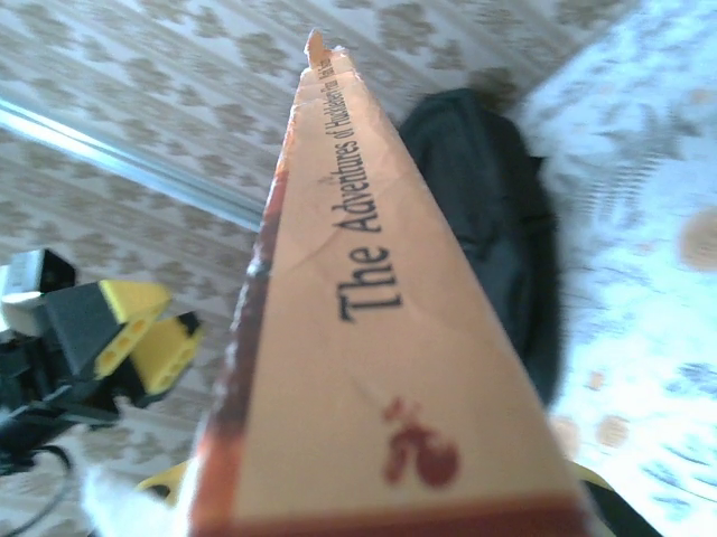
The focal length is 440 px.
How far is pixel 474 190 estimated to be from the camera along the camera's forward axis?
0.416 m

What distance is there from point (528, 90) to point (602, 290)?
0.311 m

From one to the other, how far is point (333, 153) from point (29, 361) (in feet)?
0.852

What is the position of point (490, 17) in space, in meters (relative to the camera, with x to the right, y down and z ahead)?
(0.144, -0.282, 0.486)

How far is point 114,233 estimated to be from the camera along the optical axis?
773 mm

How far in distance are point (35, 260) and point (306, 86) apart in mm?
285

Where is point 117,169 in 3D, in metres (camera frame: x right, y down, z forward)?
(-0.452, -0.182, 0.800)

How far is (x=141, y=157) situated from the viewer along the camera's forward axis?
31.77 inches

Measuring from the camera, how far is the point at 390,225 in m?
0.070

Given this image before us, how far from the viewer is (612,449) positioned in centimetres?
28.6

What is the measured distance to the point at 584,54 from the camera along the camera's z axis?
45.7 cm

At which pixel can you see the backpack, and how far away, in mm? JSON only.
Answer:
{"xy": [493, 213], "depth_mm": 394}

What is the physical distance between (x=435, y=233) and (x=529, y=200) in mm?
371

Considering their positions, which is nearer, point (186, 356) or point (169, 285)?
point (186, 356)

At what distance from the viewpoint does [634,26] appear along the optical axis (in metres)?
0.408

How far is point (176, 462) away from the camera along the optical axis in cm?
70.2

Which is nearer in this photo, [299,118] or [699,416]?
[299,118]
